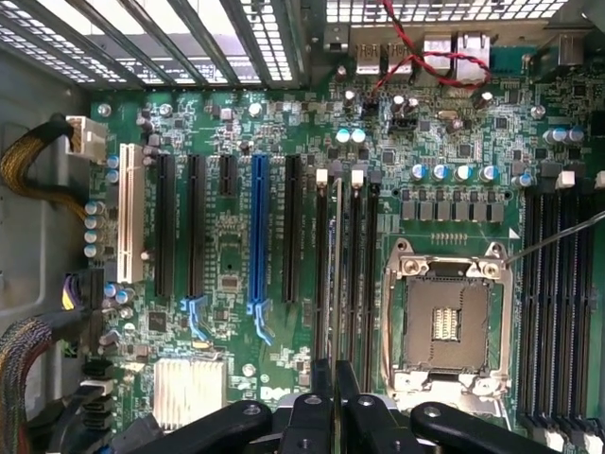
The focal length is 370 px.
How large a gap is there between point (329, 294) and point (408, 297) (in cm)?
4.9

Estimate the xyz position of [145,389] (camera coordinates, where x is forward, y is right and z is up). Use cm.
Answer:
(24.5, -10.4, -10.5)

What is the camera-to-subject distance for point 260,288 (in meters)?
0.227

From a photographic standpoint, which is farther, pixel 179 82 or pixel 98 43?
pixel 179 82

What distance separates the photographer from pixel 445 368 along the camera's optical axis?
0.746ft

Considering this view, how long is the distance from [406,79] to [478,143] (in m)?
0.058

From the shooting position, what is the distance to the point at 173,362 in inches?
9.15

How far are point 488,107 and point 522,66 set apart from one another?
0.029 m

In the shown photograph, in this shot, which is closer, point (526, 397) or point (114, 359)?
point (526, 397)

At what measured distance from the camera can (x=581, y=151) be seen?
22.0 cm

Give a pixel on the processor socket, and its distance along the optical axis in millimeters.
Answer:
(444, 322), 228 millimeters

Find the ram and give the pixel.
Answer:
[337, 266]

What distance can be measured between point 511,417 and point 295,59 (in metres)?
0.245

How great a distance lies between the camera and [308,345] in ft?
0.774

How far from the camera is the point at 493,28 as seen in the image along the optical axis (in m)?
0.192

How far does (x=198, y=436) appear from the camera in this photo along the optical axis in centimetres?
8.1

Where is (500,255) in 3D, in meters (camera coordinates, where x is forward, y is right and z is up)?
(0.224, 0.121, -0.015)

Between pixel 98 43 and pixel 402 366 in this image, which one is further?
pixel 402 366

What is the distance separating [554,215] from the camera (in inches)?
8.61
